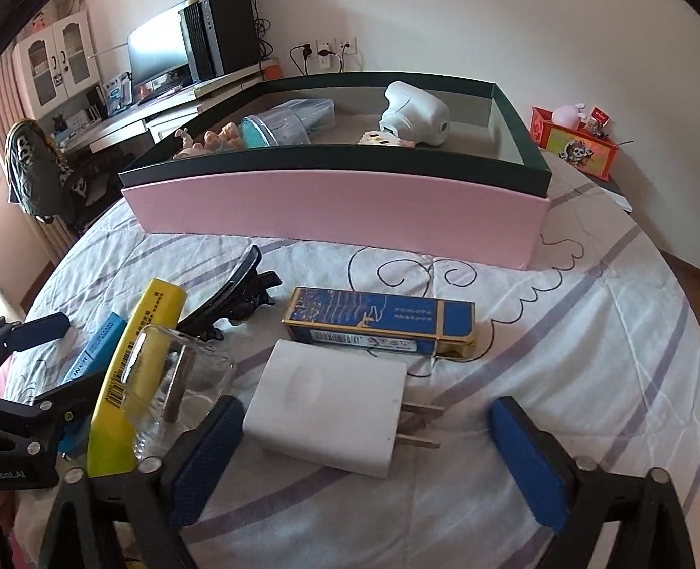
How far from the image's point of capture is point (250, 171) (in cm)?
15.4

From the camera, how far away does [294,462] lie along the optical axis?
97 mm

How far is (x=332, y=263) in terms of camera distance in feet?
0.54

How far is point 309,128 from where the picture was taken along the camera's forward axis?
10.70 inches

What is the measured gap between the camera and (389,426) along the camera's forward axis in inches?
3.43

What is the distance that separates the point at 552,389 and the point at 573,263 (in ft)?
0.29

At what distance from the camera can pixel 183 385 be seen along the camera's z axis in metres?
0.10

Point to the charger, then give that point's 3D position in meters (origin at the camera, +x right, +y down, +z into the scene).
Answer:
(328, 408), at (-0.007, 0.039, 0.093)

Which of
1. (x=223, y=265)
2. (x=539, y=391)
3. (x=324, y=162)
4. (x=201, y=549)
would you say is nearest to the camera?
(x=201, y=549)

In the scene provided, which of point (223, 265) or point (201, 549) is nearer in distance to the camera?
point (201, 549)

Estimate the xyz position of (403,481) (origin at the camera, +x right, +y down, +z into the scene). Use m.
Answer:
(0.018, 0.066, 0.089)

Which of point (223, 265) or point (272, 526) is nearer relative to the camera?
point (272, 526)

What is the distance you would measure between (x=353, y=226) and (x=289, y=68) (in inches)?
54.39

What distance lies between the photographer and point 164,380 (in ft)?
0.33

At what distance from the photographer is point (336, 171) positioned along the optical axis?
0.464 feet

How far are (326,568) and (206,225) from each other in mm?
202

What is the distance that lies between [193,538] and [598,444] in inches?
6.42

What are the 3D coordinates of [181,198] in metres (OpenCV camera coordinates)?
(-0.112, -0.059, 0.179)
